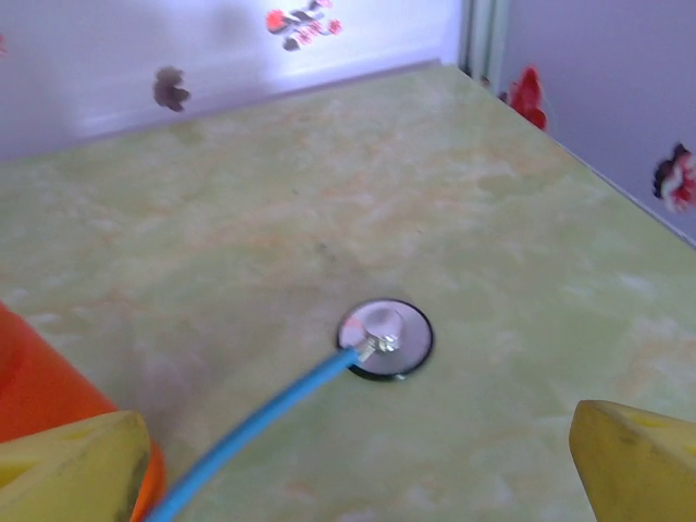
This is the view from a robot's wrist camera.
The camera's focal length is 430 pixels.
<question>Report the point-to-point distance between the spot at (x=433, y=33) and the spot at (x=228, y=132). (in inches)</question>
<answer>9.4 in</answer>
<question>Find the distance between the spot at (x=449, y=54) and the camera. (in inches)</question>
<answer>17.9 in</answer>
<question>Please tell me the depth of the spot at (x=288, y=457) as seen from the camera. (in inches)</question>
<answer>6.6 in</answer>
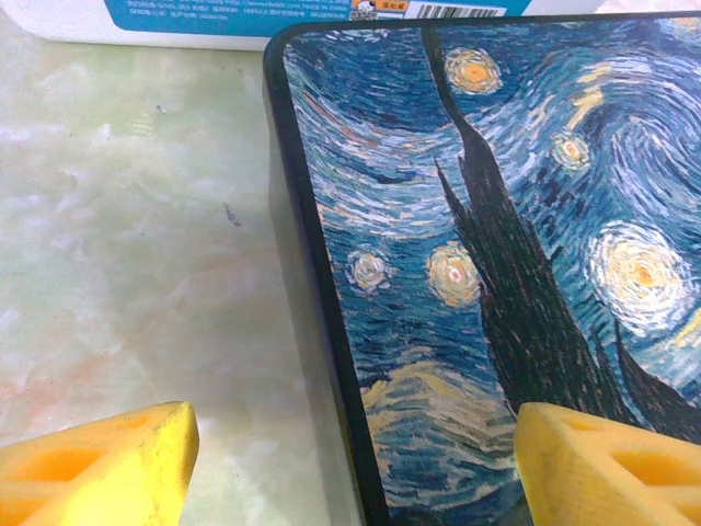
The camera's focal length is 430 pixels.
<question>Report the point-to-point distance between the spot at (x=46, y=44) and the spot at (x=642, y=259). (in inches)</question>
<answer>9.9 in</answer>
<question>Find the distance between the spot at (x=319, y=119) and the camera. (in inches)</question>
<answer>4.3 in</answer>
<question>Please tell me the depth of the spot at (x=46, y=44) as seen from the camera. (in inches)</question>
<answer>7.6 in</answer>
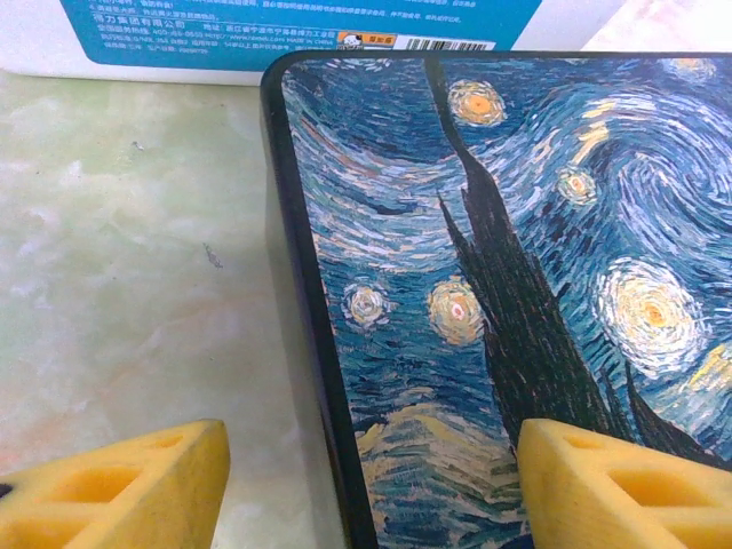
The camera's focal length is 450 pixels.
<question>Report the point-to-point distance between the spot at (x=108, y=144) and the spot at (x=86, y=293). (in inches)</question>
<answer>2.6 in</answer>
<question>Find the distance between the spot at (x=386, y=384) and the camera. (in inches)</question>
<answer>3.6 in</answer>
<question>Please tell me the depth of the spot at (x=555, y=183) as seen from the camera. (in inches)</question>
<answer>4.8 in</answer>
